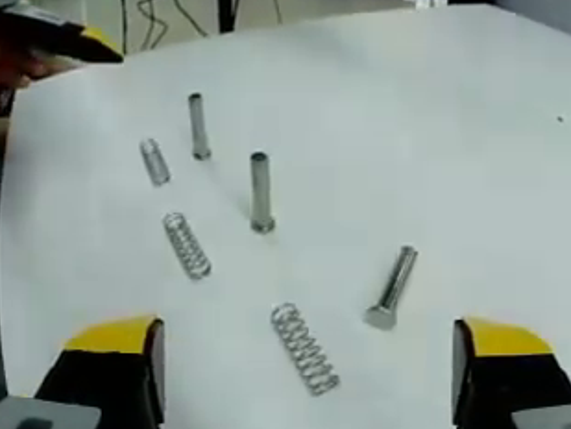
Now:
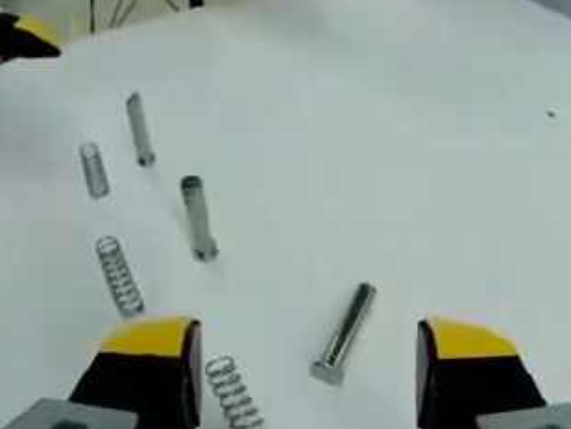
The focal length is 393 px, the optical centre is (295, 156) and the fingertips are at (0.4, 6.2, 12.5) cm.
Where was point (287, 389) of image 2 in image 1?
[344, 332]
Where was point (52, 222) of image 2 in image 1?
[117, 205]
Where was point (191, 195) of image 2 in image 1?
[258, 168]
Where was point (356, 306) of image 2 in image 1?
[400, 265]
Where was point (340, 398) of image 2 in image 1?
[392, 341]
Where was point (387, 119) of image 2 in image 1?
[415, 123]
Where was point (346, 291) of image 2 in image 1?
[391, 253]
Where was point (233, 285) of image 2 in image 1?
[289, 252]
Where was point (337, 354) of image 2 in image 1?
[389, 301]
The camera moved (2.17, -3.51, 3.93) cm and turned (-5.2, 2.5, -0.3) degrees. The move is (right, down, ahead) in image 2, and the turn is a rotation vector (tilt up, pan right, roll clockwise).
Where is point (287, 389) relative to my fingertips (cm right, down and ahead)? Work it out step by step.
Same point in image 1: (344, 332)
Lens distortion: too large to triangulate
Estimated depth ≈ 16.7 cm
Right of the camera ≈ -0.4 cm
Down from the camera ≈ 11.3 cm
From the fingertips = (right, down, depth) - fingertips = (-0.4, 11.3, 16.7) - (0.4, 6.2, 12.5) = (-0.8, 5.1, 4.2) cm
Would closing now pinch that exact spot? no
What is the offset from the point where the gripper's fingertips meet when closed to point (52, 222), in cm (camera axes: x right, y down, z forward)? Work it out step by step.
Same point in image 1: (117, 205)
Lens distortion: too large to triangulate
Estimated depth ≈ 24.1 cm
Right of the camera ≈ -17.5 cm
Down from the camera ≈ 4.8 cm
From the fingertips = (right, down, depth) - fingertips = (-17.5, 4.8, 24.1) - (0.4, 6.2, 12.5) = (-17.9, -1.4, 11.6) cm
Would closing now pinch that exact spot? no
